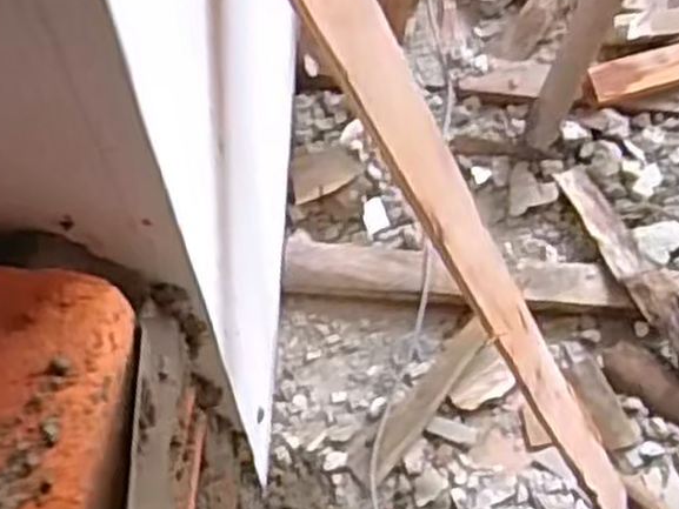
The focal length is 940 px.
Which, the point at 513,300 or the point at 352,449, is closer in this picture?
the point at 513,300

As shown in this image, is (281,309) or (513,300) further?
(281,309)

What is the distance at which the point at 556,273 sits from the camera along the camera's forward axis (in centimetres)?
121.2

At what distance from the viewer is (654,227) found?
1.245 metres

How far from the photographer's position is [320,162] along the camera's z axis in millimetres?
1246

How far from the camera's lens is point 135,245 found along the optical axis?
0.352m

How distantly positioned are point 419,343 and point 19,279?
3.093ft

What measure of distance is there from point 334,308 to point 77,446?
3.088ft

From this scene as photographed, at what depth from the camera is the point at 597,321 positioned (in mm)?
1236

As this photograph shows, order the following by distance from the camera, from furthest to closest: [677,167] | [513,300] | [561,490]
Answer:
[677,167], [561,490], [513,300]

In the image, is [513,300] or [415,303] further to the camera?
[415,303]

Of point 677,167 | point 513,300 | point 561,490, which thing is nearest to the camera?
point 513,300

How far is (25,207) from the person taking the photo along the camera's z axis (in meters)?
0.325

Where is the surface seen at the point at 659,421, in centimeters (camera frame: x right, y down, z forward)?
(40.6, 21.2, 117.5)

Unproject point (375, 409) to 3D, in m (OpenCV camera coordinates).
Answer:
(0.046, 0.196, 1.185)

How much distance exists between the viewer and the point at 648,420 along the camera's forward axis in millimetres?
1177

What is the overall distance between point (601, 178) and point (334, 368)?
1.483ft

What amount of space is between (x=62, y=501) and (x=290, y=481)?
88.0 centimetres

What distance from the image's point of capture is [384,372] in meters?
1.204

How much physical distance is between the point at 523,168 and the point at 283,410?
467 millimetres

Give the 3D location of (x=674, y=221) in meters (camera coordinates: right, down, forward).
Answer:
(0.452, -0.044, 1.243)

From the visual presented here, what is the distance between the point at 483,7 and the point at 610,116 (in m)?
0.268

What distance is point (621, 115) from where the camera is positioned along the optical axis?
4.290 feet
